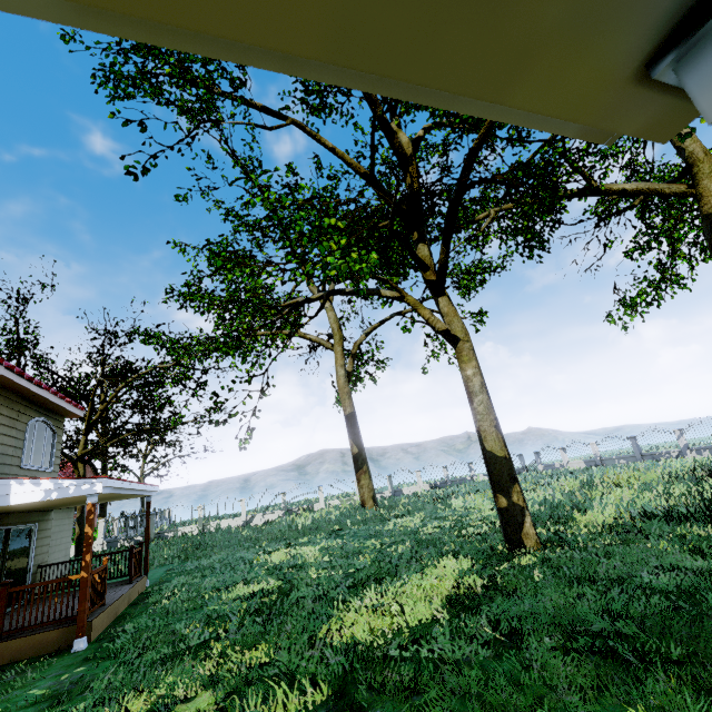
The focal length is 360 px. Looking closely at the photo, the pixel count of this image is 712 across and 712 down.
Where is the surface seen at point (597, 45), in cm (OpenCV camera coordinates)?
(38, -49, 57)

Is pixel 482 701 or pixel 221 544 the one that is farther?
pixel 221 544

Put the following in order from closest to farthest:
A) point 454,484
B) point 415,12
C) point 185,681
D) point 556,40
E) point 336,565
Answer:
point 415,12, point 556,40, point 185,681, point 336,565, point 454,484

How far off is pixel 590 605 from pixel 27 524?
14.3 metres

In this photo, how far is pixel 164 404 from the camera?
2578 centimetres

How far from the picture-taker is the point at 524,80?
60 centimetres

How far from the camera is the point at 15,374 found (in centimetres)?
945

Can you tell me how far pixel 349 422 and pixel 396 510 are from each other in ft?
21.4

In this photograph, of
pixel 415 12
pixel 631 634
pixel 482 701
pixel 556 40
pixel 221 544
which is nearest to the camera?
pixel 415 12

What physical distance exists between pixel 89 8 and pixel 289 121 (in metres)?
14.5

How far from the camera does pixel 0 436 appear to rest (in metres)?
9.55

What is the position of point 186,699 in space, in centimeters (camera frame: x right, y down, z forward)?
(-217, 439, 455)

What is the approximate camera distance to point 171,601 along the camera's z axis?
342 inches

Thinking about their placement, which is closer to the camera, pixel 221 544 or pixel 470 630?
pixel 470 630

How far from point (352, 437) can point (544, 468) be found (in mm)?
22501

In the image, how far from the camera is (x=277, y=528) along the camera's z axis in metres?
22.8

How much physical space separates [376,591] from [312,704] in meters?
3.90

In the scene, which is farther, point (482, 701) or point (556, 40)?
point (482, 701)

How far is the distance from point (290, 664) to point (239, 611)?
2.76 metres

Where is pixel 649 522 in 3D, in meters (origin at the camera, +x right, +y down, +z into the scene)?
(7.62, 4.33, 9.26)

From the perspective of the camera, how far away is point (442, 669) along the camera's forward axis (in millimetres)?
4074

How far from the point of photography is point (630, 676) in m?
3.45

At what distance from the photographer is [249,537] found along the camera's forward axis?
818 inches
